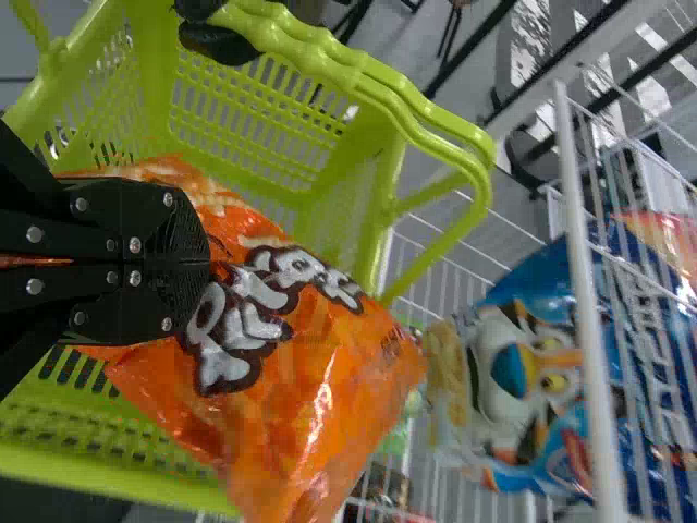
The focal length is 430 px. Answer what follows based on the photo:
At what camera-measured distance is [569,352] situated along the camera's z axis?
395 mm

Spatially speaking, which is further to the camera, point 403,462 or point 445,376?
point 403,462

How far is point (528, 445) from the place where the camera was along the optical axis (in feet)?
1.27

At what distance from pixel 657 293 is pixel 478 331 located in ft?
0.55

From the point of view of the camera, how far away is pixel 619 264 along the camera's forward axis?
397 millimetres

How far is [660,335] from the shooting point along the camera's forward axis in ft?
1.20

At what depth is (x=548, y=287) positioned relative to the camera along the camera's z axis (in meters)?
0.43

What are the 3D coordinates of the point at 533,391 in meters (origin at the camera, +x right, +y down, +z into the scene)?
(0.168, 0.125, 0.400)

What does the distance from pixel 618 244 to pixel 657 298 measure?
5.9 centimetres

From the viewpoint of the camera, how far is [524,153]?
2.25m

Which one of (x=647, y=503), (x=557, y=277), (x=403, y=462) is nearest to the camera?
(x=647, y=503)

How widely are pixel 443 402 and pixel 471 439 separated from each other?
1.98 inches

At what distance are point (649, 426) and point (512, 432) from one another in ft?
0.36

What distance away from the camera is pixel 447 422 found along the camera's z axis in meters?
0.46

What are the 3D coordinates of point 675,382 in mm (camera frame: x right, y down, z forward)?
(264, 102, 349)

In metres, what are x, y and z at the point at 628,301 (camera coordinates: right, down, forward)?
(0.248, 0.038, 0.384)

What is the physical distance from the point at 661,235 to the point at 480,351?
207 mm

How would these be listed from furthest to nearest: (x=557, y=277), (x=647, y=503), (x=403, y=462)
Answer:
(x=403, y=462)
(x=557, y=277)
(x=647, y=503)

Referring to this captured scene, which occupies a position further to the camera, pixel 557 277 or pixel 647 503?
pixel 557 277

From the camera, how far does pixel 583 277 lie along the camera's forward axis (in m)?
0.26

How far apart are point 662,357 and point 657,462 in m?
0.08

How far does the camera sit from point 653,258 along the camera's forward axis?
0.40m
